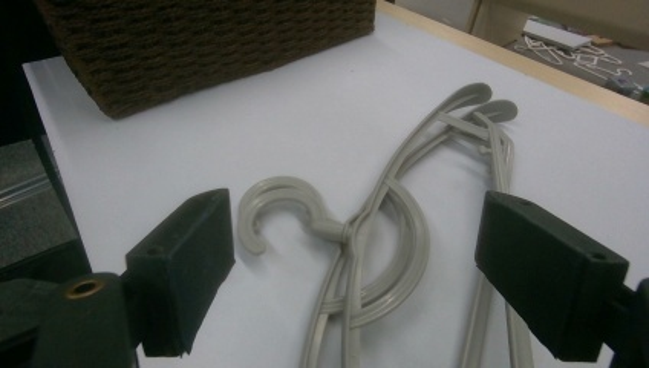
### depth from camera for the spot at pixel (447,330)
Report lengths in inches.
Roughly 8 in from the viewpoint.

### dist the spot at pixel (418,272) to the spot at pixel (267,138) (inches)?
I'd say 7 in.

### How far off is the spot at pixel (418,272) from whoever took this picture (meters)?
The depth is 0.23 m.

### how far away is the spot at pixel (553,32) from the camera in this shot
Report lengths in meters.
It's 2.05 m away.

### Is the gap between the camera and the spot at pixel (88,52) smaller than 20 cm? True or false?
False

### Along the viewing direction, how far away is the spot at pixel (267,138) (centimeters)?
33 cm or so.

